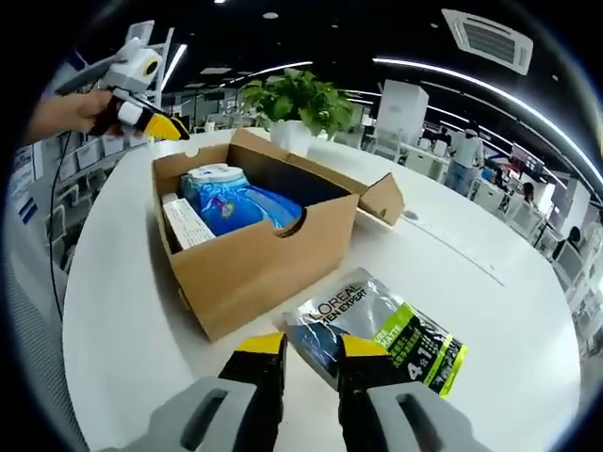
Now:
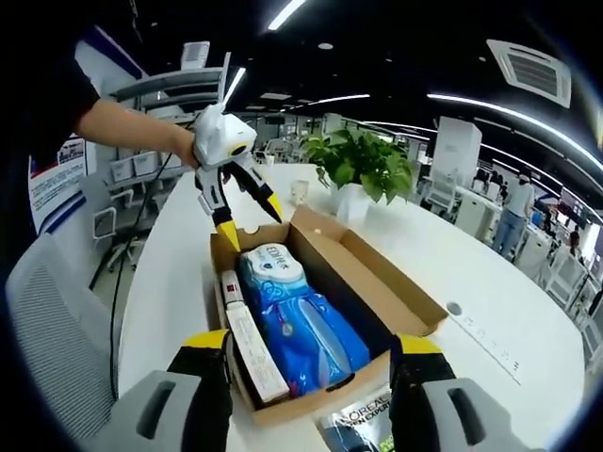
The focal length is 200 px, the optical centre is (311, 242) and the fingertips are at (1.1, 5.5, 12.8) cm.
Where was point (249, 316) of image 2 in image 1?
[187, 205]
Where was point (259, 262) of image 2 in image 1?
[199, 172]
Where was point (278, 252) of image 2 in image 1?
[218, 166]
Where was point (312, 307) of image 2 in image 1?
[253, 191]
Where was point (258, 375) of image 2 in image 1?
[190, 242]
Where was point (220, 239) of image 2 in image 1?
[162, 163]
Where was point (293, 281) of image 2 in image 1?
[233, 180]
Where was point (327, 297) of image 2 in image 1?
[269, 189]
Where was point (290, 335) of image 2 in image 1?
[231, 214]
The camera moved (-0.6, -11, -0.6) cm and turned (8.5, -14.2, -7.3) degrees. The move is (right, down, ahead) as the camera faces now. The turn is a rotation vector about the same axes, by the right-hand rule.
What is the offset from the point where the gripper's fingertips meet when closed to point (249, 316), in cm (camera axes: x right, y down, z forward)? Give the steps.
Match in image 1: (187, 205)
Lens distortion: too large to triangulate
Depth ~ 20.8 cm
Right of the camera ~ -7.1 cm
Down from the camera ~ 8.5 cm
Offset = (right, down, depth) - fingertips = (-7.1, 8.5, 20.8) - (1.1, 5.5, 12.8) = (-8.2, 3.0, 8.0) cm
Between the fingers? no
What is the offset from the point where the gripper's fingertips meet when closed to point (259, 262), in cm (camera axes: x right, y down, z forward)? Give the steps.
Match in image 1: (199, 172)
Lens distortion: too large to triangulate
Depth ~ 30.0 cm
Right of the camera ~ -8.0 cm
Down from the camera ~ 3.1 cm
Offset = (right, down, depth) - fingertips = (-8.0, 3.1, 30.0) - (1.1, 5.5, 12.8) = (-9.1, -2.4, 17.2) cm
Between the fingers? no
